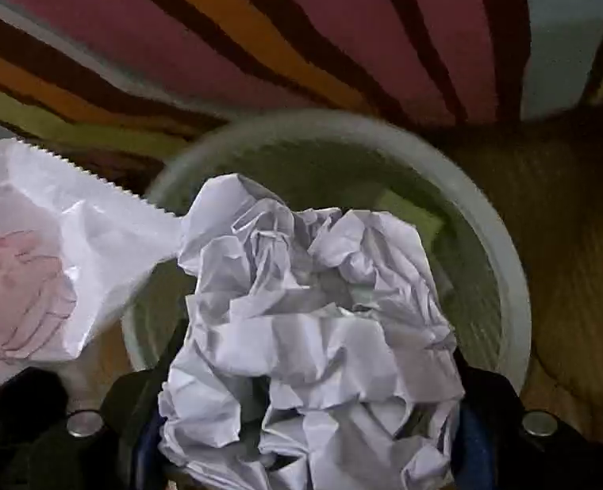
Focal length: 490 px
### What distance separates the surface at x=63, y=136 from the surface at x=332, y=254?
~7.0 in

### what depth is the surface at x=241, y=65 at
~6.1 in

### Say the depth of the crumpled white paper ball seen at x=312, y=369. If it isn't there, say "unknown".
~3.3 in

